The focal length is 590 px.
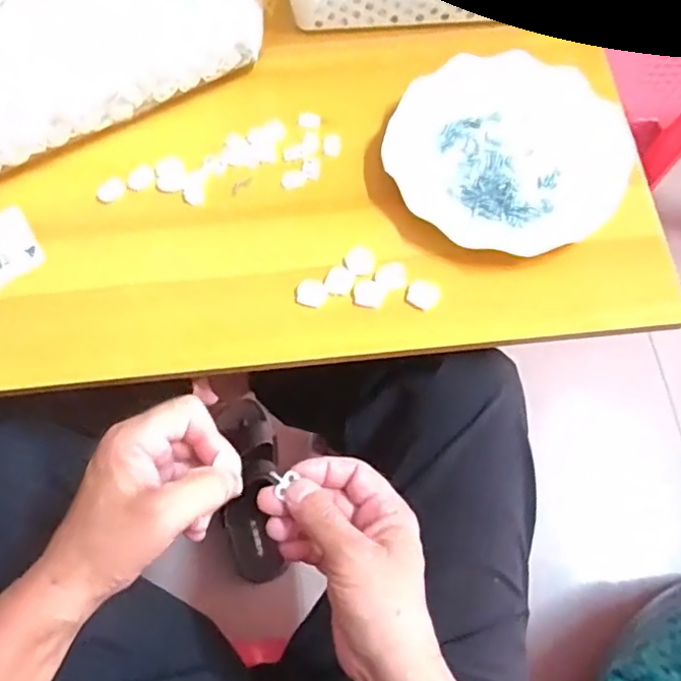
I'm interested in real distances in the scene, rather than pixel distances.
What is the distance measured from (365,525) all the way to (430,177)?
0.898 ft

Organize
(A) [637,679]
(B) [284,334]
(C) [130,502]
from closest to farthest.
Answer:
(C) [130,502]
(B) [284,334]
(A) [637,679]

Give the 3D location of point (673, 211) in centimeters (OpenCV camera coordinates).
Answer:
(58.8, -22.7, 104.8)

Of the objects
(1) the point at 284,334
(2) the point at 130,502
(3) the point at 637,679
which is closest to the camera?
(2) the point at 130,502

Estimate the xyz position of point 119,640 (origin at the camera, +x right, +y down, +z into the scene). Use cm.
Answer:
(-17.4, 23.6, 46.6)

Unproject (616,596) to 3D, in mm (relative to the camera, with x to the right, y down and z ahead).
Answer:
(379, 351, 816)

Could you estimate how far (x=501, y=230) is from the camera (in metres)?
0.454

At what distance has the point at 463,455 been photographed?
1.426 feet

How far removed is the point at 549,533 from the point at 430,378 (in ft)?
2.609

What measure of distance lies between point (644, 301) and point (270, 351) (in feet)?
0.910

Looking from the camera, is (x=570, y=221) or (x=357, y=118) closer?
(x=570, y=221)

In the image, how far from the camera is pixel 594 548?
1055 mm

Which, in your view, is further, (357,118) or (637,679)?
(637,679)

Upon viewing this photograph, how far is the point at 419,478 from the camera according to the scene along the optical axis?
448 mm

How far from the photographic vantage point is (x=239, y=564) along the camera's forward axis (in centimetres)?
83.5

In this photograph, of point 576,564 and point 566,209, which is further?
point 576,564

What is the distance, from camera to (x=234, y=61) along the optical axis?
503 millimetres

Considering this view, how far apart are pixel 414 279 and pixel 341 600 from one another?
233 mm

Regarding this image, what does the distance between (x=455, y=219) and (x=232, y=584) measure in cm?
62.5

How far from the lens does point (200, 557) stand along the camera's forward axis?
83.1 cm

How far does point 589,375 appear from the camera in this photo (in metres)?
1.093

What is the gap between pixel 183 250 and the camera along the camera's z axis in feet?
1.558

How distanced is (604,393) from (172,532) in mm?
938
